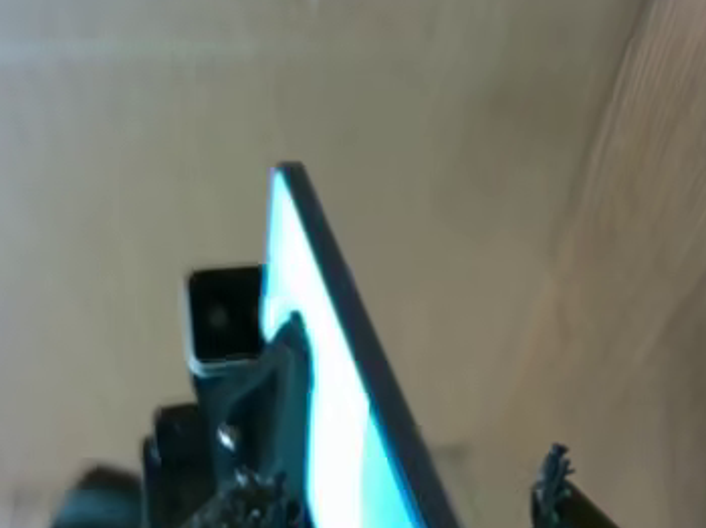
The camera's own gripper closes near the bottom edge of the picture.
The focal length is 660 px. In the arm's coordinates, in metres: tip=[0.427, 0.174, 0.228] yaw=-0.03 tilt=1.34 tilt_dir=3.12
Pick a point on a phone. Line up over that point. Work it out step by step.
Phone: at (360, 434)
Where the gripper would land: right of the image
Gap right in the image ≈ -0.036 m
Gap up in the image ≈ -0.014 m
Image right, in the arm's axes = (cos(yaw), sin(yaw)) = (cos(-0.03), sin(-0.03)) = (1.000, -0.030)
Image up, in the arm's axes = (-sin(yaw), cos(yaw)) = (0.030, 1.000)
Move = gap right × image right + gap up × image up = -0.036 × (1.000, -0.030) + (-0.014) × (0.030, 1.000) = (-0.036, -0.013) m
New position = tip + move = (0.427, 0.174) + (-0.036, -0.013) = (0.391, 0.161) m
Length of the move = √((-0.036)² + (-0.013)²) = 0.038 m
Already lined up (within 0.02 m)? 0.038 ≥ 0.02, so no
